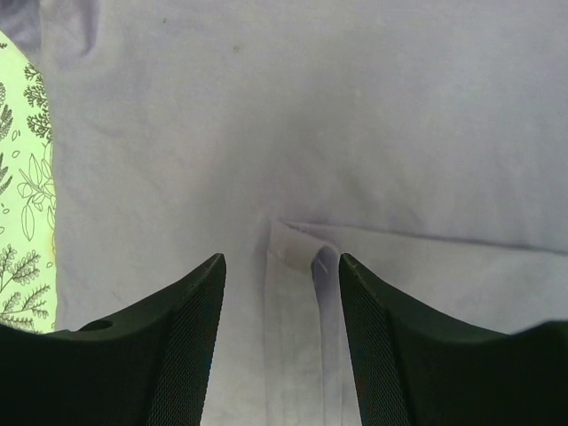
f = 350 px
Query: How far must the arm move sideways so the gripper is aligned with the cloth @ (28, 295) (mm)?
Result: 152 mm left
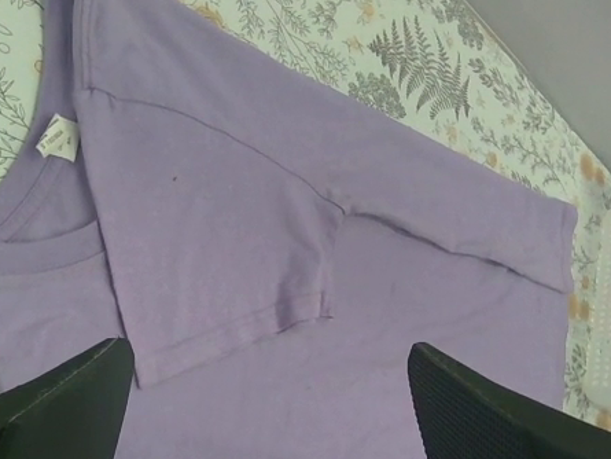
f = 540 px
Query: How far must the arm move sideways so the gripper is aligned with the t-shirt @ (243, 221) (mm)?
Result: 20 mm left
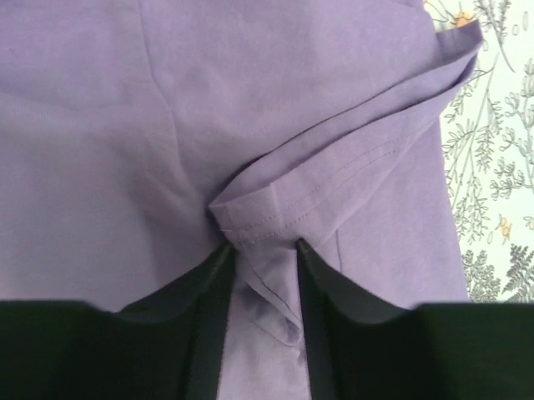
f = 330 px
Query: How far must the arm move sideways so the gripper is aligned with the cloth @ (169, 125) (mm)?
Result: 34 mm left
